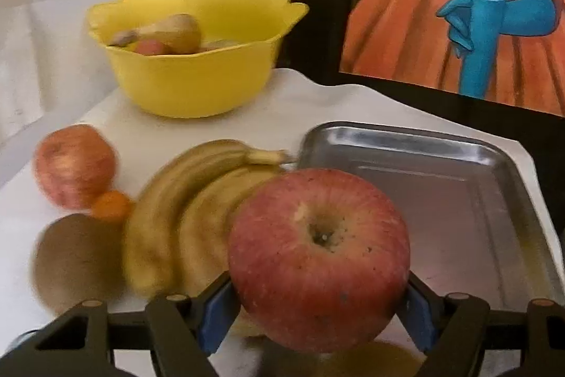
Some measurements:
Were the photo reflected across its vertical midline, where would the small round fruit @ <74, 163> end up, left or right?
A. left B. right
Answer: B
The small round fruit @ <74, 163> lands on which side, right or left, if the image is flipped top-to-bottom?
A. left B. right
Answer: A
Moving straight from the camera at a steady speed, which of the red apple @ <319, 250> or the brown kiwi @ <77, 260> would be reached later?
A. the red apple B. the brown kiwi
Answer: B
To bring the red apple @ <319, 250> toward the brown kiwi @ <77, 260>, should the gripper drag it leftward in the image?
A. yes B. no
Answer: A
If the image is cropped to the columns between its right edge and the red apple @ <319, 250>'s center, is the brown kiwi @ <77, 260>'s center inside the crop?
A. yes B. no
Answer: B
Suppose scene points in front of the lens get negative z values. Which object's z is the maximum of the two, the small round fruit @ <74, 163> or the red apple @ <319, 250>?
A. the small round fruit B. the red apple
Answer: B
